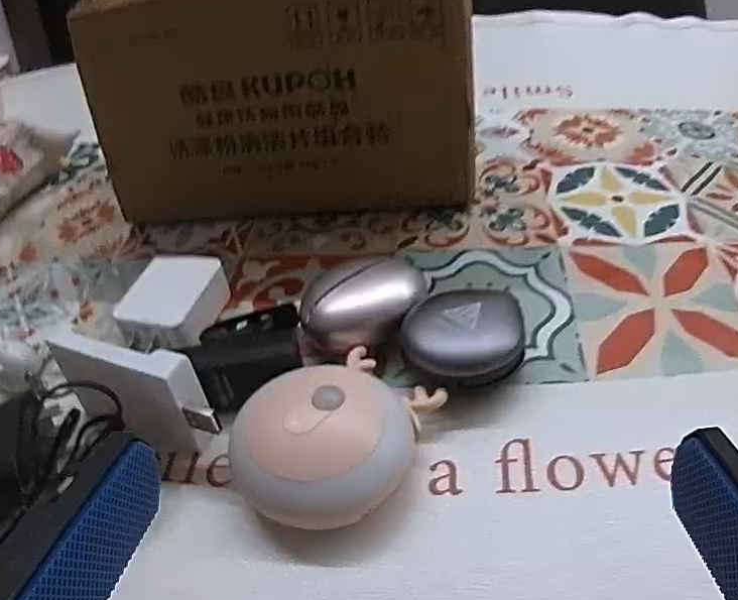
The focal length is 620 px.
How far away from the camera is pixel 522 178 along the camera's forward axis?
0.39 metres

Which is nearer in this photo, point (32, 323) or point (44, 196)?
point (32, 323)

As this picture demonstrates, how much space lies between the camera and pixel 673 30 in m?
0.61

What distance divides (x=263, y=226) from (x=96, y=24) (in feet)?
0.53

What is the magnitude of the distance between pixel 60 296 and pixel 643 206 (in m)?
0.36

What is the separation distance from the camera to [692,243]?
0.32 metres

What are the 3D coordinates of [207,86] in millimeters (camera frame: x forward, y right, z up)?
(324, -92, 117)

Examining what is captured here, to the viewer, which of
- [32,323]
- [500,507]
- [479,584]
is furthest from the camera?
[32,323]

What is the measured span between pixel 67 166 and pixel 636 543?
20.26 inches

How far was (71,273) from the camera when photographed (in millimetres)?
367

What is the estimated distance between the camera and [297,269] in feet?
1.13

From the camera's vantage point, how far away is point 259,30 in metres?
0.30

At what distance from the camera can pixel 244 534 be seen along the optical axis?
0.725 feet

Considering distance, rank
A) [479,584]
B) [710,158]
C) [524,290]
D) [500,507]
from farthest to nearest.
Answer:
[710,158] → [524,290] → [500,507] → [479,584]

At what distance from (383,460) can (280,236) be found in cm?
19.2

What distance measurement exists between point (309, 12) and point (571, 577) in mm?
281

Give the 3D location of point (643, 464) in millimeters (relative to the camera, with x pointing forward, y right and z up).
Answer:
(220, 106, -66)

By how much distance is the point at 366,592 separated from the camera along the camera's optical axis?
7.83 inches

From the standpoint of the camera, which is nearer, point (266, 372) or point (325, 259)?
point (266, 372)

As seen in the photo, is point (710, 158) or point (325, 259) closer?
point (325, 259)

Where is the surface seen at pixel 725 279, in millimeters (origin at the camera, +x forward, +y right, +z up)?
(291, 188, 8)

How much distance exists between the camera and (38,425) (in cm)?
24.3

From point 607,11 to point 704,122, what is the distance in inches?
18.08
